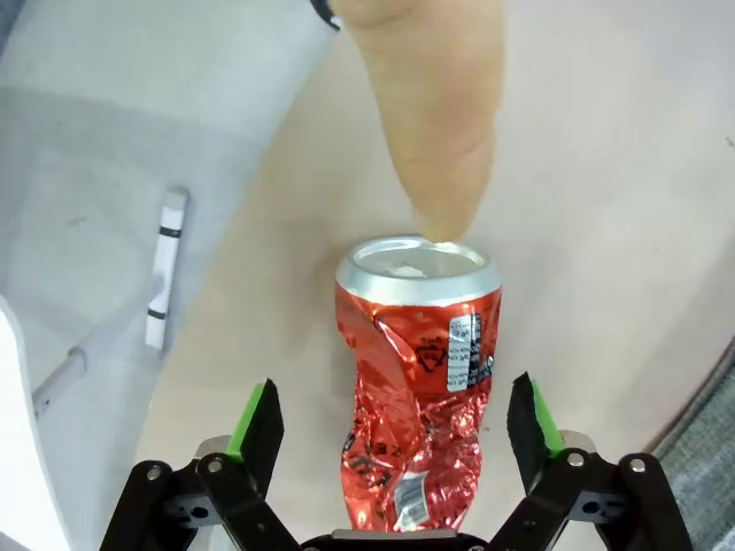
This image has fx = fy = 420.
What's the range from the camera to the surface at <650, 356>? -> approx. 181 mm
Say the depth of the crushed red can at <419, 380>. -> approx. 116 mm
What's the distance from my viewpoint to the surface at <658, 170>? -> approx. 146 mm
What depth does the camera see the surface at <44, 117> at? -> approx. 878 mm
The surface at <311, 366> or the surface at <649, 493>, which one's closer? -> the surface at <649, 493>
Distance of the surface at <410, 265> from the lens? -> approx. 131 mm
